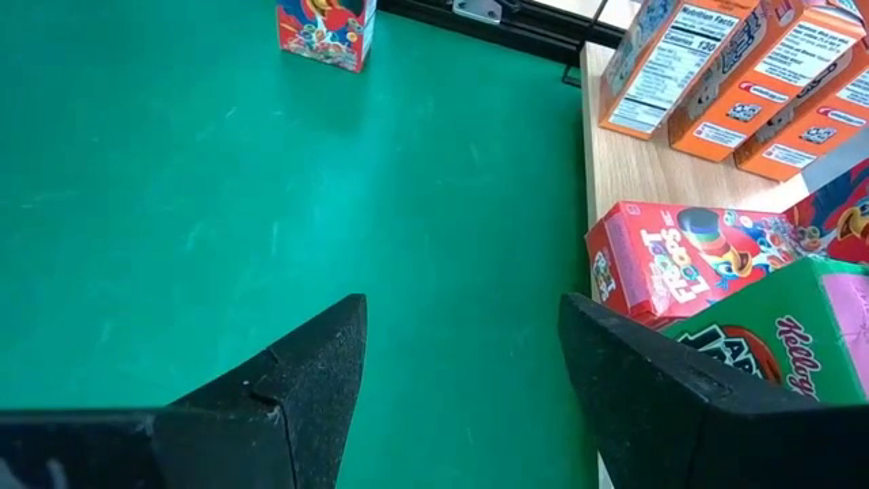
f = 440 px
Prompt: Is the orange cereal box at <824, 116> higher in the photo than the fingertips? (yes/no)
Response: Yes

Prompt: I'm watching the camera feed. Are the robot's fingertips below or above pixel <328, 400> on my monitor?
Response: Above

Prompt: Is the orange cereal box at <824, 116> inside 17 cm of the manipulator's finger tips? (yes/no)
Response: No

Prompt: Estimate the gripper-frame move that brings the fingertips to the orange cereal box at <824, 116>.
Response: 26.4 cm to the right, 3.0 cm up, 22.1 cm forward

